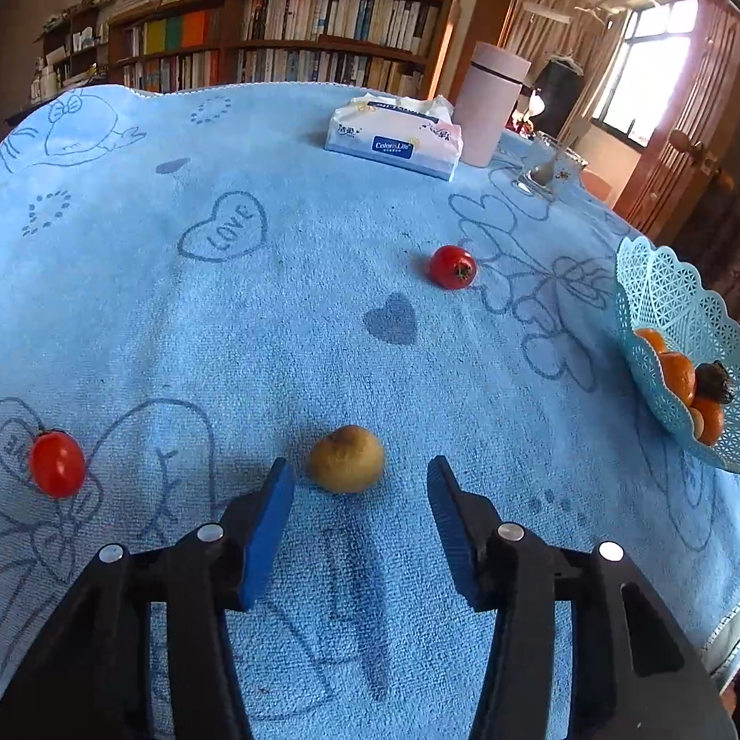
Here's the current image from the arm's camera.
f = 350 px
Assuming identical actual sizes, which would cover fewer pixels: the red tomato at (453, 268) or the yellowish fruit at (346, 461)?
The red tomato
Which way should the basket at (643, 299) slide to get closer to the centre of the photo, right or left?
Left
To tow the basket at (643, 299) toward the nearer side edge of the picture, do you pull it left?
No
